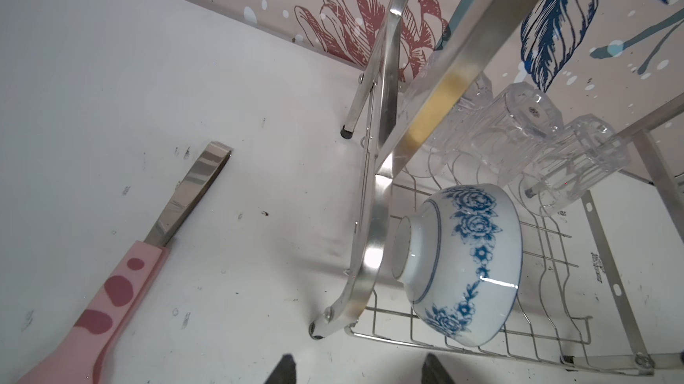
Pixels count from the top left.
From the fingertips, the distance to the blue-white bowl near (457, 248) comes to 10.6 centimetres.
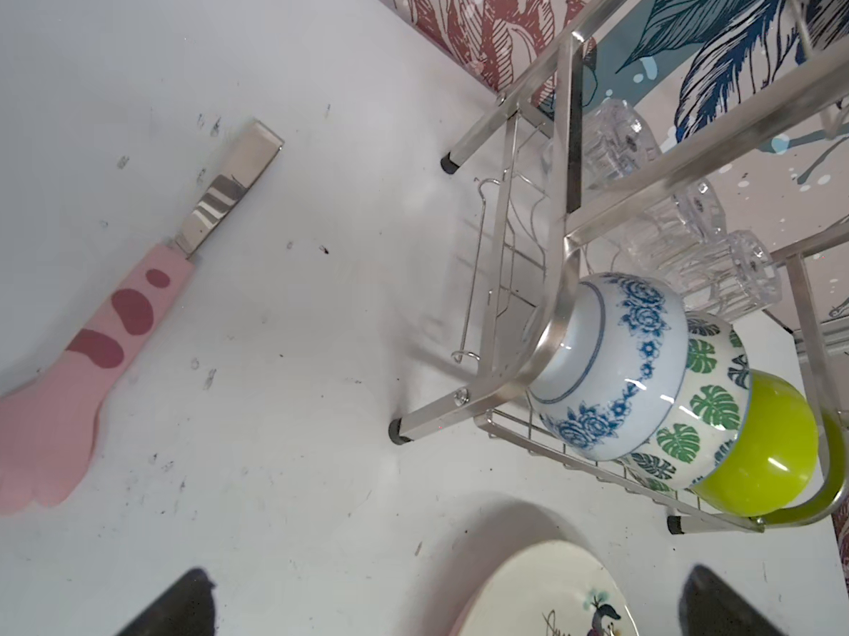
From the fingertips, the distance to the pink-handled steel utensil comes to 19.9 centimetres.
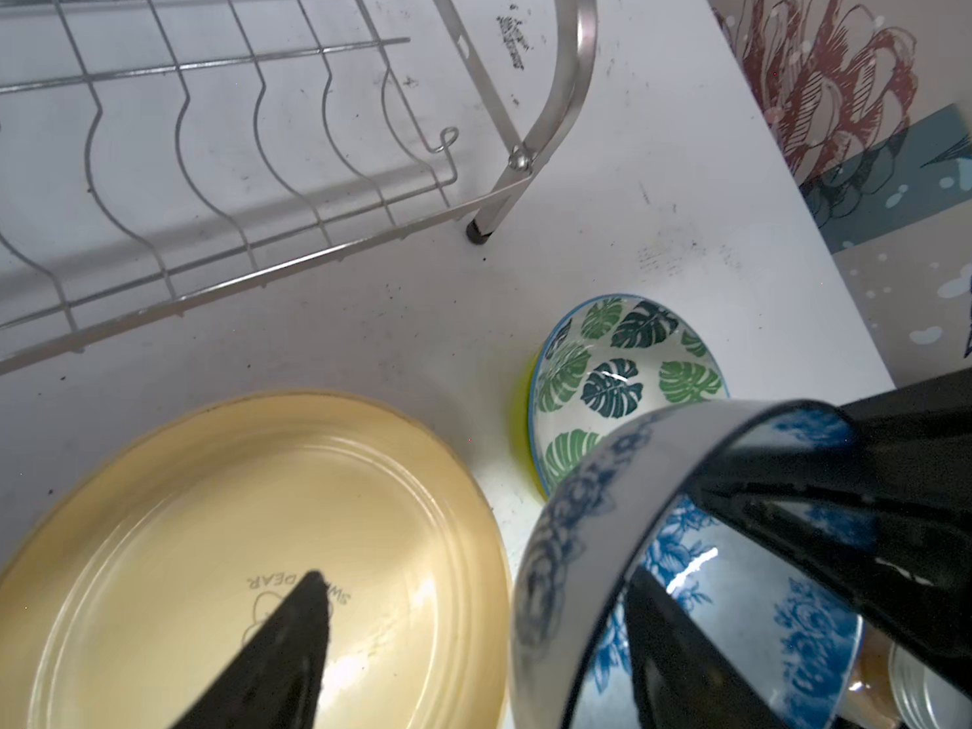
From the fingertips, the distance to the blue-white bowl near (619, 518) comes to 3.5 centimetres.
